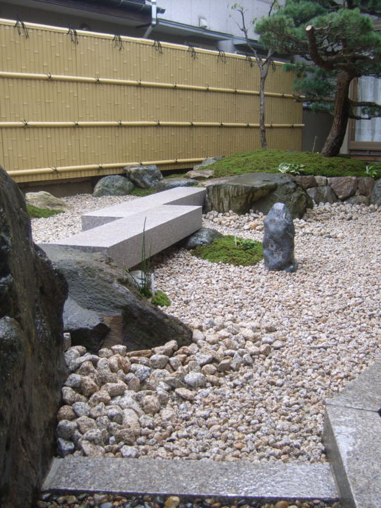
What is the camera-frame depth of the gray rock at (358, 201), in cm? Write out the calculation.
Edges: (343, 201), (369, 203)
Physical size parallel to the image plane ≈ 37.7 cm
Apparent size = √((369 - 343)² + (203 - 201)²) = 26 px
Focal length ≈ 560 px
Depth = focal length · physical size / apparent size = 560 · 37.7 / 26 = 812.0 cm
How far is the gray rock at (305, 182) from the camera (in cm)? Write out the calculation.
Edges: (295, 181), (316, 181)
Physical size parallel to the image plane ≈ 29.7 cm
Apparent size = 316 - 295 = 21 px
Depth = focal length · physical size / apparent size = 560 · 29.7 / 21 = 792.0 cm
